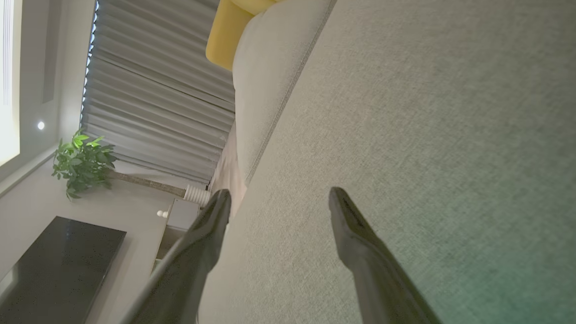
Operator: closer one? the plant at [80, 164] / the black television at [52, 271]
Robot: the black television
Operator: distance camera the point at [227, 25]
Roughly is fine. Don't use digits.
Robot: eight feet
Operator: Checking: how far is the point at [74, 158] from my camera right now? Roughly is fine. Don't use digits.
Robot: nine feet
Operator: Length of the straight line joining the point at [434, 77] and the plant at [80, 164]? Roughly is fine. Don't use digits.
Robot: twelve feet
Operator: From the camera's point of view, is the point at [192, 244] or the point at [509, 163] farther away?
Robot: the point at [509, 163]
Operator: In this picture, how far from the camera is the point at [9, 40]? Roughly is fine. Don't use digits.
Robot: seven feet
Operator: What's the depth of the point at [112, 309] in this frame? Roughly is fine. Don't use digits.
Robot: seven feet
